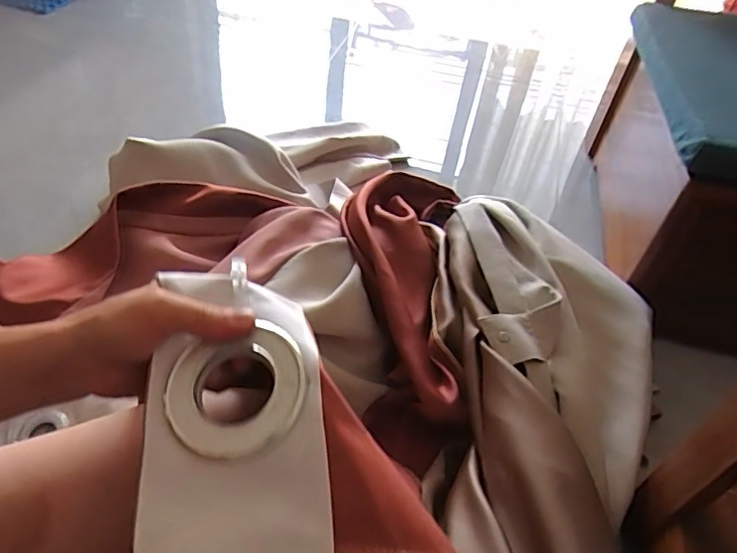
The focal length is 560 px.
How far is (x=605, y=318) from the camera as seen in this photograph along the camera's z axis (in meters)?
0.936

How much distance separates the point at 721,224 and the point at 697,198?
59 millimetres

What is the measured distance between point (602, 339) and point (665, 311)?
0.225 m

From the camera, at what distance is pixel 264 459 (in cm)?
29.2

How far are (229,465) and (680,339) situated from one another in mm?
1017

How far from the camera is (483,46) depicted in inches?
88.24

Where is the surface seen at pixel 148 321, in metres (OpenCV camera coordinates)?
(-0.125, 0.026, 0.308)

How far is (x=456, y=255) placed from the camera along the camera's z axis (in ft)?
3.123

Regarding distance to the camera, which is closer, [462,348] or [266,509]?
[266,509]

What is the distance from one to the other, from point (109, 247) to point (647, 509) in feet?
3.273

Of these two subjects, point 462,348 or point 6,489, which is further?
point 462,348

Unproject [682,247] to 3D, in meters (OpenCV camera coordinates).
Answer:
(0.521, -0.049, 0.986)

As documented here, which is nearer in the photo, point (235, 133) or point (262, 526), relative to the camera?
point (262, 526)

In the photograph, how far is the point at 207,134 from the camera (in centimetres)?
124.6

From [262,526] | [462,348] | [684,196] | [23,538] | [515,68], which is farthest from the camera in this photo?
[515,68]

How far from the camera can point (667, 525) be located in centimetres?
72.9

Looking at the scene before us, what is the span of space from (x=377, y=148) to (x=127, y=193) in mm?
641

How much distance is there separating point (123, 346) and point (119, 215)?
0.866 m

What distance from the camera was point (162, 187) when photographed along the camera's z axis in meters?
1.114

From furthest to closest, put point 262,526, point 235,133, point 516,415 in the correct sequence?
point 235,133
point 516,415
point 262,526

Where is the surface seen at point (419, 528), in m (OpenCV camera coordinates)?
(0.027, 0.138, 0.311)

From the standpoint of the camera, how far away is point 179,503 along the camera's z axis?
11.03 inches

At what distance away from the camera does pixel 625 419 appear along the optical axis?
33.39 inches
